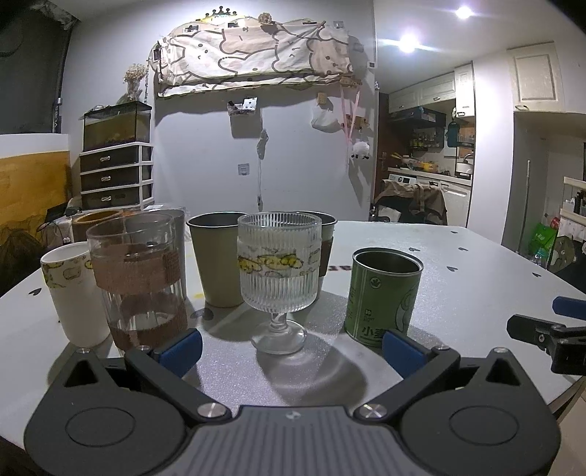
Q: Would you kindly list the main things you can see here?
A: There are several cups and containers, a clear stemmed glass, a stack of drawers, some wall cupboards and two dark gripper fingers.
Q: Can you see whether the tin near column 383, row 293 or the point near column 458, row 264 is farther from the camera?
A: The point near column 458, row 264.
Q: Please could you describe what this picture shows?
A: A dark gripper reaches towards a group of assorted cups and containers on a pale surface, with a grey wall and a kitchen-like area behind.
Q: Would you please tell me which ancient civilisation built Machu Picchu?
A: The Inca
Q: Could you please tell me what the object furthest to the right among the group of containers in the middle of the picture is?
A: A dark green cylindrical container
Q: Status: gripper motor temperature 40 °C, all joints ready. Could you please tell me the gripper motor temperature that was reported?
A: 40 °C
